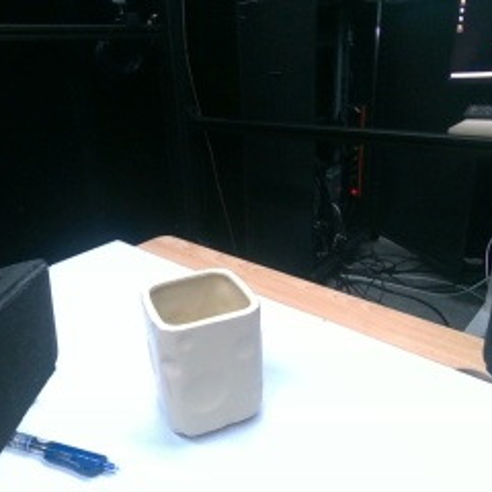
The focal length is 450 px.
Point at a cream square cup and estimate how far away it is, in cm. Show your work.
Location: (193, 310)
Edges: (194, 274), (224, 425)
Span in the image = sqrt((224 - 194)**2 + (425 - 274)**2) = 154 px
Real span ~ 12.4 cm
Distance = focal length * real span / span in the image = 450 * 12.4 / 154 = 36.2 cm
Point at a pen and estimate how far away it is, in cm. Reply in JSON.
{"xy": [78, 460], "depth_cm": 33.4}
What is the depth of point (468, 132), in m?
1.147
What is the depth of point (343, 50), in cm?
193.7
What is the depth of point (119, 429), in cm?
36.7
